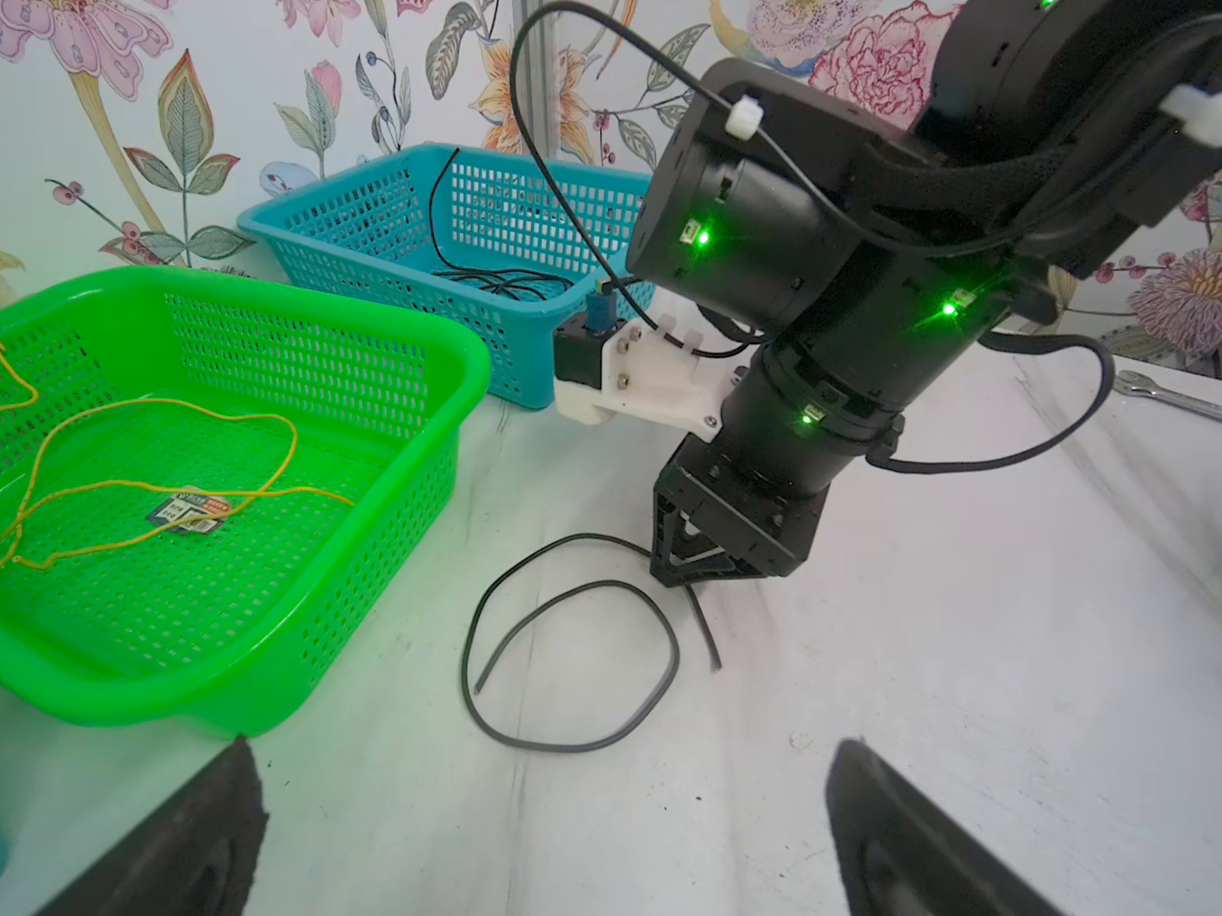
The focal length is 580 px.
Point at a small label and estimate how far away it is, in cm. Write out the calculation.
Position in the image: (206, 510)
Endpoints: (152, 512), (226, 514)
Span in the image = √((226 - 152)² + (514 - 512)²) = 74 px
Actual span ≈ 5.0 cm
Distance from the camera = focal length · actual span / span in the image = 580 · 5.0 / 74 = 39.2 cm
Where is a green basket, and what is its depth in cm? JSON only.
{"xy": [201, 624], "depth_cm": 32.3}
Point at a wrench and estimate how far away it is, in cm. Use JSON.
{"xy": [1131, 384], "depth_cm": 44.4}
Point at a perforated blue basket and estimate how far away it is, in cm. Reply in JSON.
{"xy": [344, 226], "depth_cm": 59.3}
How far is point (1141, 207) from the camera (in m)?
0.143
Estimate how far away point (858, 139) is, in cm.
16.4
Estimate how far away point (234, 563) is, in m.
0.354
